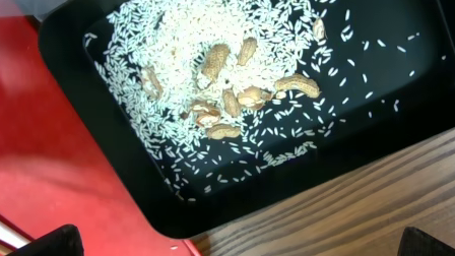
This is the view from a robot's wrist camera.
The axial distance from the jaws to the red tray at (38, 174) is 17 cm.
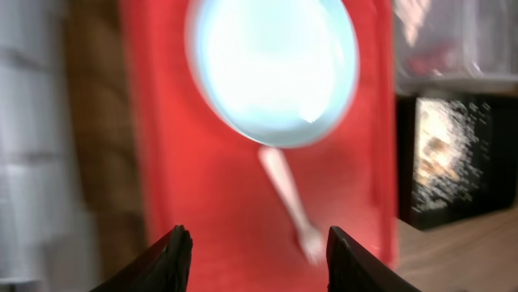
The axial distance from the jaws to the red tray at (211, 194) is 14 cm.
